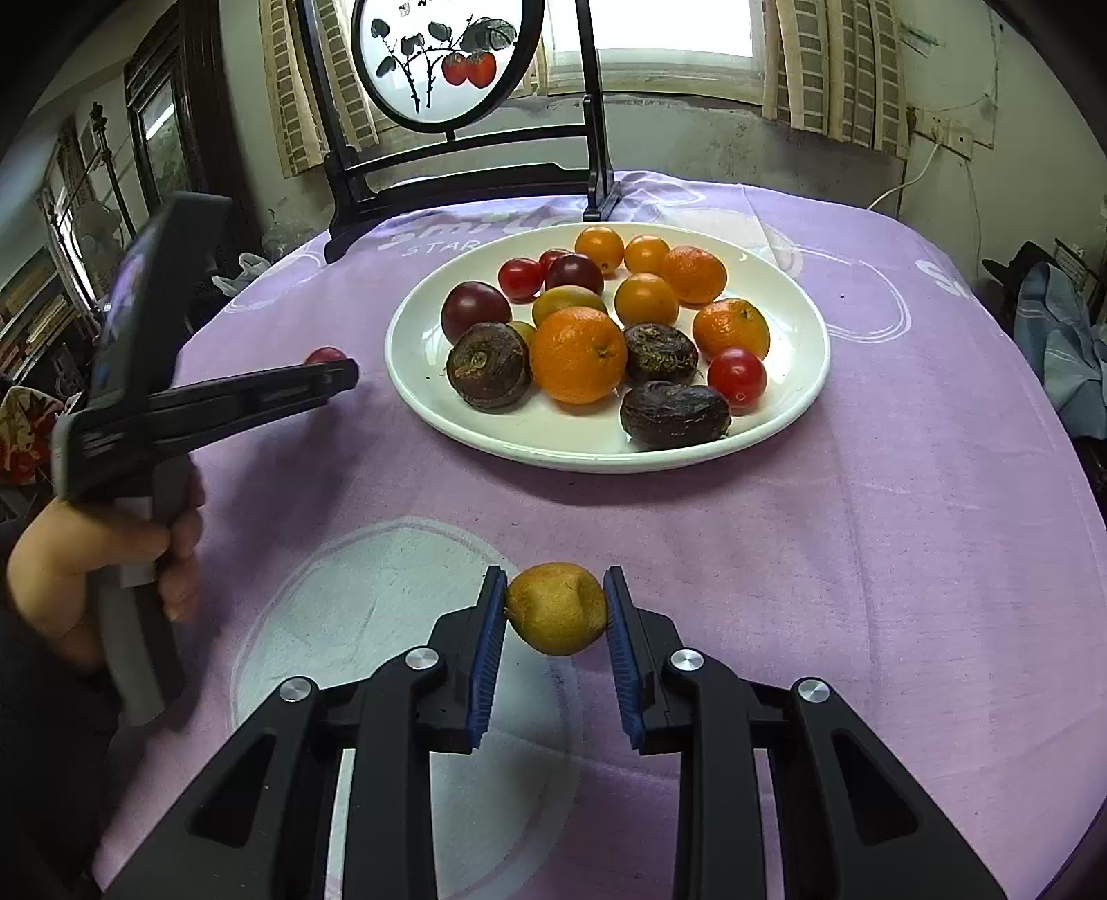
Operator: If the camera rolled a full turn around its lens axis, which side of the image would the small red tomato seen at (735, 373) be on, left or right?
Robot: right
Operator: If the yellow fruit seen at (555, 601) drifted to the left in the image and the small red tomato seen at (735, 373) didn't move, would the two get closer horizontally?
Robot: no
